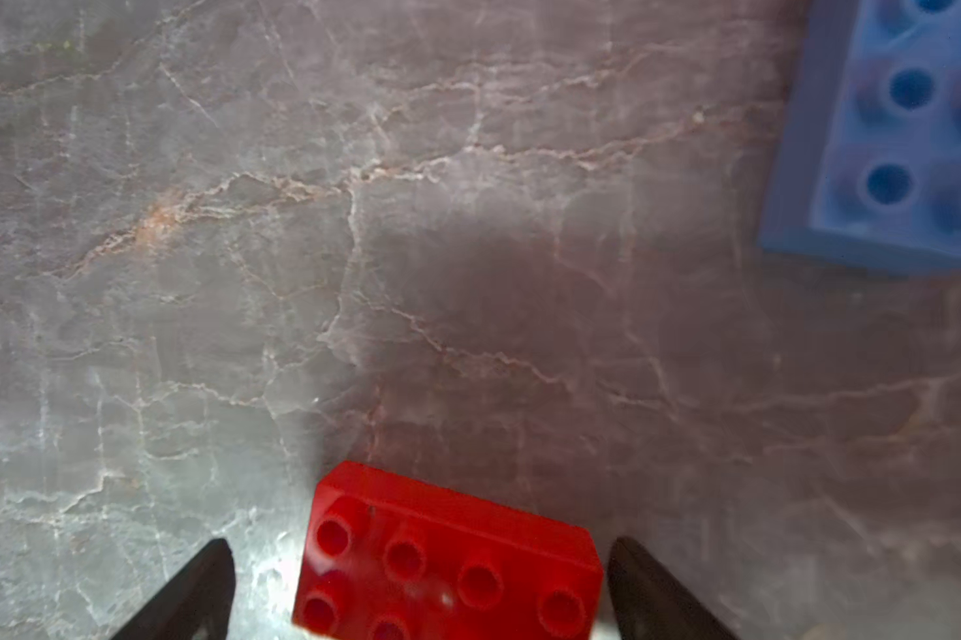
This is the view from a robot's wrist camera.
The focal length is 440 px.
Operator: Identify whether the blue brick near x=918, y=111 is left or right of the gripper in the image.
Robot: right
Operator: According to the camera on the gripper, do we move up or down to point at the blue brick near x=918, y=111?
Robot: up
